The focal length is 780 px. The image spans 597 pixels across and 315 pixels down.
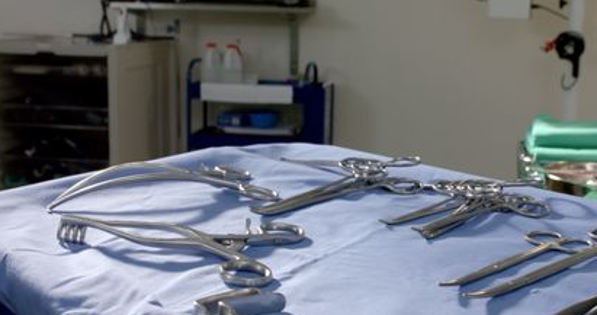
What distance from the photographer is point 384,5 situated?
2.95 meters

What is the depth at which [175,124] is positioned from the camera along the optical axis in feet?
10.6

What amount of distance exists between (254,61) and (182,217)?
7.54ft

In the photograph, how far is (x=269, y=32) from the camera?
3081 millimetres

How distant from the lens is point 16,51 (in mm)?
2722

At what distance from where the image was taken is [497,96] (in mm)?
2915

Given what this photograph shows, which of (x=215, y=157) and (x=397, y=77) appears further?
(x=397, y=77)

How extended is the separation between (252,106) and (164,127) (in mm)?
407

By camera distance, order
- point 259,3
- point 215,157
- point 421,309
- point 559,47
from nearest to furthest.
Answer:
point 421,309 → point 215,157 → point 559,47 → point 259,3

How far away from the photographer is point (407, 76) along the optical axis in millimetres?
2995

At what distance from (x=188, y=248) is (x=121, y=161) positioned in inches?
81.3

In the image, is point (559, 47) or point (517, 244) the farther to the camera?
point (559, 47)

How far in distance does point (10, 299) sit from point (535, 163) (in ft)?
2.91

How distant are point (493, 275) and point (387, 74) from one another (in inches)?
93.1

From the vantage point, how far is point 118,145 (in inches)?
108

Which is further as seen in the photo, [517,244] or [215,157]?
[215,157]

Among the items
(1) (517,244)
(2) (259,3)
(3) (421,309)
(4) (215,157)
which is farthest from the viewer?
(2) (259,3)

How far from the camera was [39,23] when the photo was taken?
326 cm

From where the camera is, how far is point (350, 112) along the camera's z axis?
3.07 m

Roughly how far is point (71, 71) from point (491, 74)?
152cm

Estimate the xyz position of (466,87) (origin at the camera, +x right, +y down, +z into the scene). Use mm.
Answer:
(643, -267, 2941)

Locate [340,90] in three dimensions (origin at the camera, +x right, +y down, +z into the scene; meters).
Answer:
(0.17, -0.26, 3.06)

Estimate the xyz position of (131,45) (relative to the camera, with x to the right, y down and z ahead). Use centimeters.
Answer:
(-58, -39, 276)
